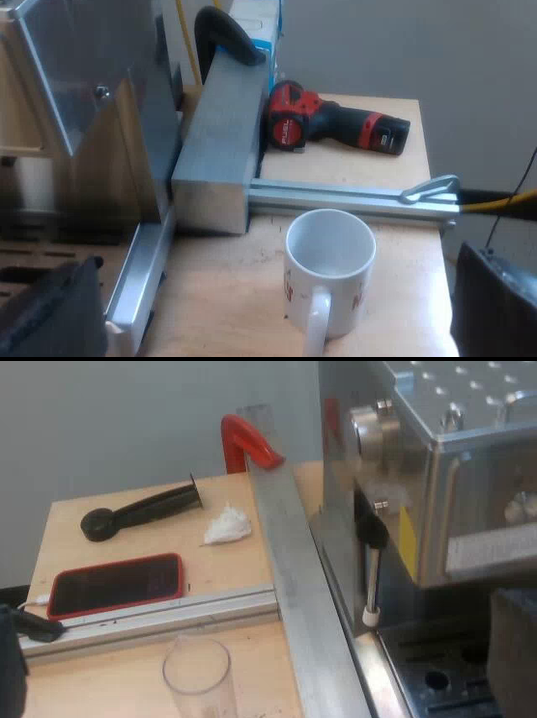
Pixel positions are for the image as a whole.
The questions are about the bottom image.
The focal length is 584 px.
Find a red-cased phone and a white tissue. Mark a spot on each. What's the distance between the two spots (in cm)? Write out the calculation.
Red-cased phone: pixel (117, 586), depth ≈ 66.0 cm
White tissue: pixel (228, 525), depth ≈ 70.8 cm
Difference across the image ≈ 14.1 cm
Depth difference = 70.8 - 66.0 = 4.8 cm
Total distance = √(difference across the image² + depth difference²) = √(14.1² + 4.8²) = 14.9 cm
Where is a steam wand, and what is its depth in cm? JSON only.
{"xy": [373, 574], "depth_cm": 46.0}
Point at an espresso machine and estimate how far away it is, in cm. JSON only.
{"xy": [441, 404], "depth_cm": 28.6}
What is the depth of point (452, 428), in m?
0.270
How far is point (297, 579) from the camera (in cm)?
58.5
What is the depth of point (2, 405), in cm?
111.8
